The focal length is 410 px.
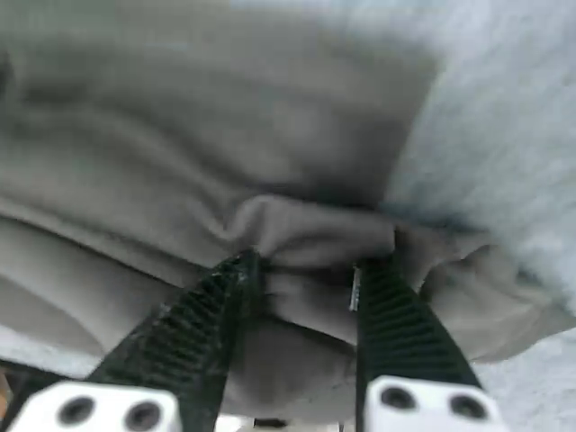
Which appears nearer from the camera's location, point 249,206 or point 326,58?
point 326,58

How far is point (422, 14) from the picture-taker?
89 millimetres

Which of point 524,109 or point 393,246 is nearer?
point 524,109

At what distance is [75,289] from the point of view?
145 mm

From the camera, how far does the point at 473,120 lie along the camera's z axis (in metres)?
0.104

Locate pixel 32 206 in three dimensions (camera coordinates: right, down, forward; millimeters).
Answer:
(-80, -2, 132)

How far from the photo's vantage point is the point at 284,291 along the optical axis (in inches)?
5.41

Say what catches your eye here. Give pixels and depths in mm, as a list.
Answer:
- olive cloth [180,135]: 111 mm

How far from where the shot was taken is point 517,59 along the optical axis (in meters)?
0.094

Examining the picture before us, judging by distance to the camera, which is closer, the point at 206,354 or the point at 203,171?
the point at 206,354

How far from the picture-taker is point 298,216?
0.391 feet

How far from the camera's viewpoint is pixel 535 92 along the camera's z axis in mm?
98

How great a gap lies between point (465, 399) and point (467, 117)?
6.6 cm

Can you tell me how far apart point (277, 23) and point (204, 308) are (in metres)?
0.071

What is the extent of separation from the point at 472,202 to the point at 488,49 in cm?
4.5

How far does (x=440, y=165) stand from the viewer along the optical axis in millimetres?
114

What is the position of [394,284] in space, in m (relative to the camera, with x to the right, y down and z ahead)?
(0.030, 0.020, 0.112)
